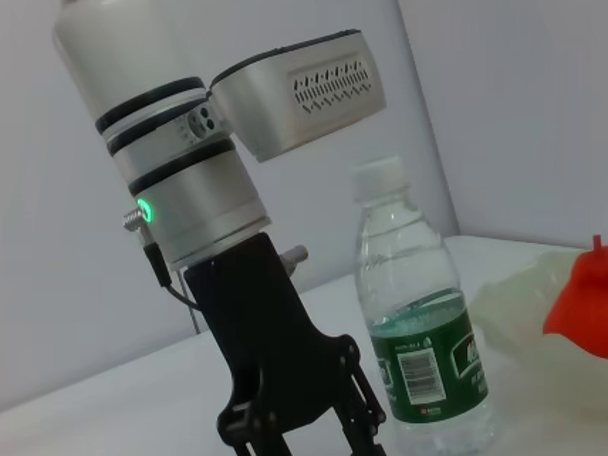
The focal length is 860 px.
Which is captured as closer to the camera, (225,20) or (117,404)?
(117,404)

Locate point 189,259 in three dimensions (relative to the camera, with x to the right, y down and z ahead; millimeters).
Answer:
(-54, 15, 410)

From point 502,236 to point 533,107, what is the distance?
188 mm

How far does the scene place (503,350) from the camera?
1.636ft

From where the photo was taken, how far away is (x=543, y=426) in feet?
1.651

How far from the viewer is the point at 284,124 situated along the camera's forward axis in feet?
1.285

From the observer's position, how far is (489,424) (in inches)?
19.60

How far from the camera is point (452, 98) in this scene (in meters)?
0.970

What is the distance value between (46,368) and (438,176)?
1.635ft

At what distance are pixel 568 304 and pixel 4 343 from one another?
578 millimetres

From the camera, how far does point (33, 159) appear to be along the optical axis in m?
0.880

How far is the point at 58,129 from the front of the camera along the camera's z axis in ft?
2.909

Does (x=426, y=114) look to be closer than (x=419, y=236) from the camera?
No

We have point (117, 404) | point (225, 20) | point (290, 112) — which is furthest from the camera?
point (225, 20)

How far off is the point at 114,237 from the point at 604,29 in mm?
525

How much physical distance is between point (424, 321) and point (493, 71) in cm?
47.2

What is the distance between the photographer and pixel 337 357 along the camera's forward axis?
1.403ft

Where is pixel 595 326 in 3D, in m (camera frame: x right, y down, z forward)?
(0.181, 0.061, 0.525)

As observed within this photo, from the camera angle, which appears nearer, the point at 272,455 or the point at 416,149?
the point at 272,455

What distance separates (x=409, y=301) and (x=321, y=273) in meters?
0.531

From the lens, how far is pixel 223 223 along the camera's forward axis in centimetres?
40.7

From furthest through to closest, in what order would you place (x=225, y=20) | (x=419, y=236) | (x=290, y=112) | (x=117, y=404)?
(x=225, y=20)
(x=117, y=404)
(x=419, y=236)
(x=290, y=112)

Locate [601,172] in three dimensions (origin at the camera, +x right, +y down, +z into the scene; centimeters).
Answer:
(27.2, -5.1, 77.3)
